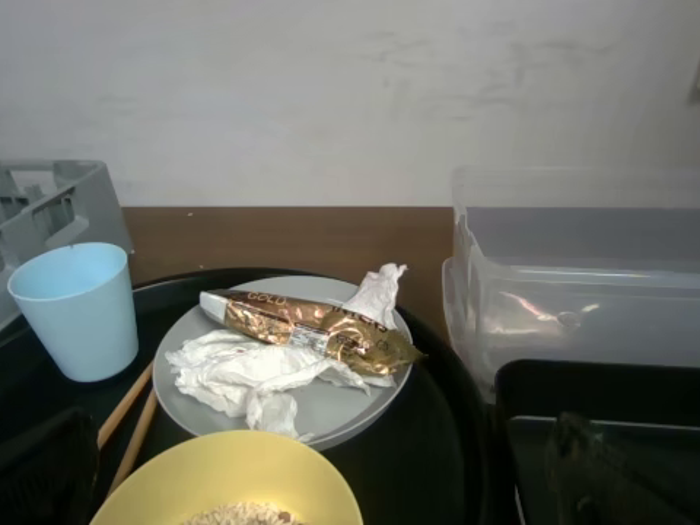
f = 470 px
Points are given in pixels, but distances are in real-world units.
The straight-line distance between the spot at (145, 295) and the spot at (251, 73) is 30.1 cm.
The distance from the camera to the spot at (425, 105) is 56.4 cm.
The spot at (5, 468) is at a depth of 6.6 cm.
